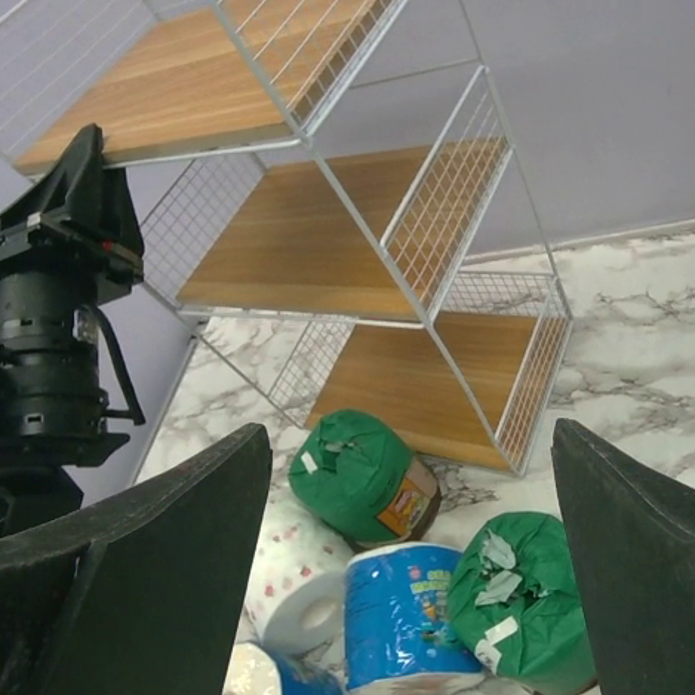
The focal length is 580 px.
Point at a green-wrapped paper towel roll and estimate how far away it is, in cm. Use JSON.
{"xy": [357, 474], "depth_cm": 51.6}
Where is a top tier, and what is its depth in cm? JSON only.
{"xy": [185, 95], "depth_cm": 36.6}
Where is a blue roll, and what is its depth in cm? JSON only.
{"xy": [406, 655], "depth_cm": 42.9}
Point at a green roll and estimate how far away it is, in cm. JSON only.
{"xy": [514, 611], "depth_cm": 39.9}
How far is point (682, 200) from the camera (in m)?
0.662
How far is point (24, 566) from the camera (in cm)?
6.3
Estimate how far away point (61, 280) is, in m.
0.346
